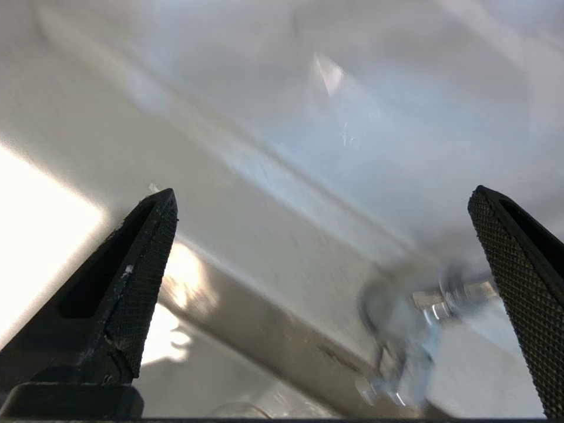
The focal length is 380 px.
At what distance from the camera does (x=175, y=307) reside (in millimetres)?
498

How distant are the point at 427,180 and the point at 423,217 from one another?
0.04m

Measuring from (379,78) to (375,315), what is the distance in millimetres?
227

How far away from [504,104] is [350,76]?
0.318 feet

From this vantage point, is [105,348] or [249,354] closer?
[105,348]

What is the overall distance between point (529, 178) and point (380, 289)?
0.18 meters

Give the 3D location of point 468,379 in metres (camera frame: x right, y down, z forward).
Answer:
(0.197, 0.177, 0.392)

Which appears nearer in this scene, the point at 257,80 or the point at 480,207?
the point at 480,207

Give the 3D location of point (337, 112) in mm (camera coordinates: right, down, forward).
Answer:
(42, -73, 284)

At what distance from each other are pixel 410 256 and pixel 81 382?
34.8 cm

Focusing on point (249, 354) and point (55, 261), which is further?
point (249, 354)

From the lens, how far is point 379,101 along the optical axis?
0.855 feet

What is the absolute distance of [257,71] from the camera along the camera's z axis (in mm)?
286

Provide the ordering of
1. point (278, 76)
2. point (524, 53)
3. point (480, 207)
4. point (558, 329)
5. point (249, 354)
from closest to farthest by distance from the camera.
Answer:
point (558, 329), point (480, 207), point (524, 53), point (278, 76), point (249, 354)

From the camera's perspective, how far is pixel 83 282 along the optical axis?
3.27 inches

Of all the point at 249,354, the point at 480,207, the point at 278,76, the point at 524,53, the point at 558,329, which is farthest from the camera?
the point at 249,354

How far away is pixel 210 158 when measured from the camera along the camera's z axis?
1.250 ft

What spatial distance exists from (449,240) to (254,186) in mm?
191

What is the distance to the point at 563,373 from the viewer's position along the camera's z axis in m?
0.07

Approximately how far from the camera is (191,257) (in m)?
0.36

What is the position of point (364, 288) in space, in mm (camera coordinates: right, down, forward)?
(85, 78, 385)

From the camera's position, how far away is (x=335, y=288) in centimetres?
37.5

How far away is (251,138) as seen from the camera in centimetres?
34.4
